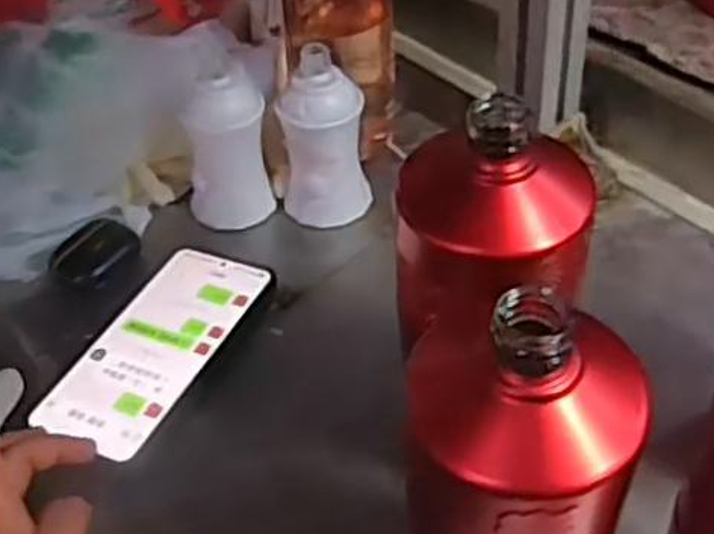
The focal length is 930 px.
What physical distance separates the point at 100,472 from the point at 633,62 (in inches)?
18.20

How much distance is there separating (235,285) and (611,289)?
0.772 feet

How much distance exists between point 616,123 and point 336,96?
24.4cm

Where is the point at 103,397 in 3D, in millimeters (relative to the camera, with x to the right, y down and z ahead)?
(-145, 74, 530)

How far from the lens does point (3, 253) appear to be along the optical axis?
612mm

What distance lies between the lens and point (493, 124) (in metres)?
0.367

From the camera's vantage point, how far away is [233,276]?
1.954ft

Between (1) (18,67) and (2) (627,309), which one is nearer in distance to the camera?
(2) (627,309)

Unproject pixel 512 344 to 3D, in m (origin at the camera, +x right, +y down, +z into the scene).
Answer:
(0.049, 0.024, 0.298)

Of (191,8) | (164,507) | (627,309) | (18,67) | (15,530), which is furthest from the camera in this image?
(191,8)

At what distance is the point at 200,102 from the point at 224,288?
0.121m

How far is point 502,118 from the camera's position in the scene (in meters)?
0.366

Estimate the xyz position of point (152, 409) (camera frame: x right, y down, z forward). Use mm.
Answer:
(-115, 80, 521)

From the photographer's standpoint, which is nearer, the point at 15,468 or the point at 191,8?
the point at 15,468

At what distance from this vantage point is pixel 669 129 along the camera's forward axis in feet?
2.295

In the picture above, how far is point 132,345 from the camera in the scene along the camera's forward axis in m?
0.560

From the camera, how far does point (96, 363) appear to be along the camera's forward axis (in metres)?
0.550

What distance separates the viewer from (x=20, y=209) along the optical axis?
0.634 meters

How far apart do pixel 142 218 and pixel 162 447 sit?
19.8 cm

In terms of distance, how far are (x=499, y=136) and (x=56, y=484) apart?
28.7 centimetres

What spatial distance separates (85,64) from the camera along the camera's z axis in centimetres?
62.7

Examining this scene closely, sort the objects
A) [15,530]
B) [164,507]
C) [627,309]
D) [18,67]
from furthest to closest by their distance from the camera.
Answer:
[18,67]
[627,309]
[164,507]
[15,530]

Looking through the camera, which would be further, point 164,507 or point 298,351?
point 298,351
